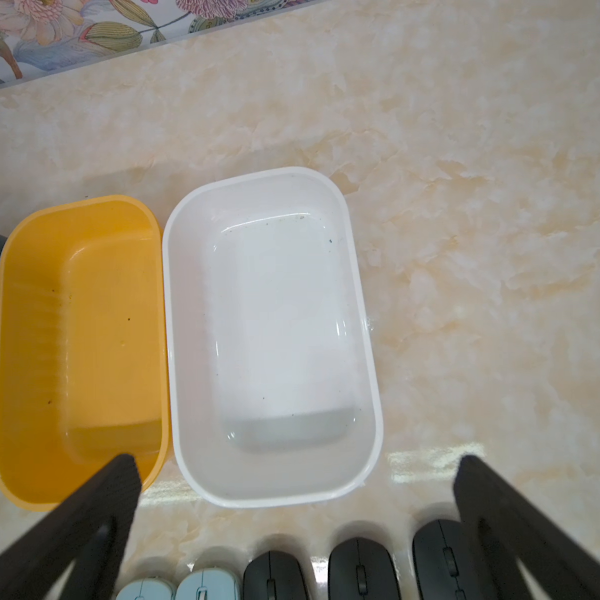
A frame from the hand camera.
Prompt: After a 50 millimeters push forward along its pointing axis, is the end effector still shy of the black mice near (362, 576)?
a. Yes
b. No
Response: a

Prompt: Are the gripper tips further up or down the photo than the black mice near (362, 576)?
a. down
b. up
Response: b

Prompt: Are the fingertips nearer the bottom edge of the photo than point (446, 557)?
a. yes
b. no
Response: b

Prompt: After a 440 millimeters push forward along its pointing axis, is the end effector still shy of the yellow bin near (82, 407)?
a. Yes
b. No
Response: b

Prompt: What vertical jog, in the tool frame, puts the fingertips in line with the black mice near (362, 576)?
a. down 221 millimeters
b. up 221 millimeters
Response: a

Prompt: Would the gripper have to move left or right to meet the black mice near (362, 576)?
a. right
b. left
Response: a

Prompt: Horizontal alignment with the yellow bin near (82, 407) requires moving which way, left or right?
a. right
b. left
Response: b

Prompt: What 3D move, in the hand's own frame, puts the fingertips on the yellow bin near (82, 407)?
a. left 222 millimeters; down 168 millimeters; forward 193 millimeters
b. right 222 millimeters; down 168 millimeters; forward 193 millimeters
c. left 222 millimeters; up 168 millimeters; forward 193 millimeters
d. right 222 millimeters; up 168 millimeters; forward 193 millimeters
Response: a

